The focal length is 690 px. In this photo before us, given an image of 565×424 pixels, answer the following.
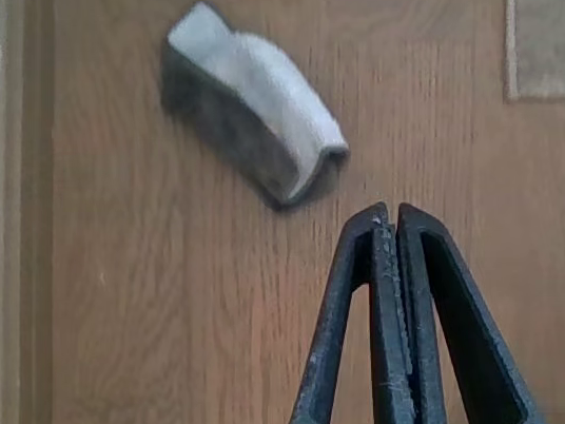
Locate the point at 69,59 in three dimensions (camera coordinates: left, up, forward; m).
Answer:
(0.185, 0.130, 0.625)

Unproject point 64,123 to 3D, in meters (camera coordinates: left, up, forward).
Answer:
(0.188, 0.074, 0.621)

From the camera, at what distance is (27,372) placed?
1.845 ft

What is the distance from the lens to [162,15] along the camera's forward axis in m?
0.625

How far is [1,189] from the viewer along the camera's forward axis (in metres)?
0.542

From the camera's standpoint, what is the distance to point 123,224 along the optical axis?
2.009 feet

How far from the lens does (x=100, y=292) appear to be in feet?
1.998

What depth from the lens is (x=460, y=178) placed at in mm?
600

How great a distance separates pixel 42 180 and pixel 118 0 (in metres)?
0.171

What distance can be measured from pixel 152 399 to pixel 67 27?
1.091 ft

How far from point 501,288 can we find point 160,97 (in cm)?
34.1

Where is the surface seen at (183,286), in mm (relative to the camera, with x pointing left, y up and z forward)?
(86, -67, 607)

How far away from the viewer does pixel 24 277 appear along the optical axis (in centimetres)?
56.4

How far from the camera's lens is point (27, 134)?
580mm

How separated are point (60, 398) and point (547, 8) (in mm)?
542

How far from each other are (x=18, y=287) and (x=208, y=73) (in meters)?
0.231

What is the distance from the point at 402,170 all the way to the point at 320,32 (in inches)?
5.52

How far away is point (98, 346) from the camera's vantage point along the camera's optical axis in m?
0.606
